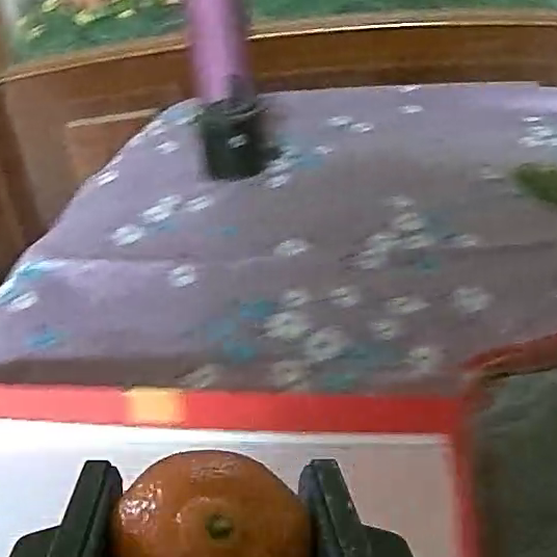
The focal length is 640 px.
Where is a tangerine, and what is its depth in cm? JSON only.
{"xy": [212, 545], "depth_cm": 8.9}
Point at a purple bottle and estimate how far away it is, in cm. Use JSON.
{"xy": [215, 28], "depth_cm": 54.8}
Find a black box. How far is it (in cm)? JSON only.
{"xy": [236, 137], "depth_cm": 52.8}
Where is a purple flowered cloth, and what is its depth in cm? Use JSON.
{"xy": [345, 257], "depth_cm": 41.5}
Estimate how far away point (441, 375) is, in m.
0.307
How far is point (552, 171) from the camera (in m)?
0.458
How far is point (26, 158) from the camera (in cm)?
147.4
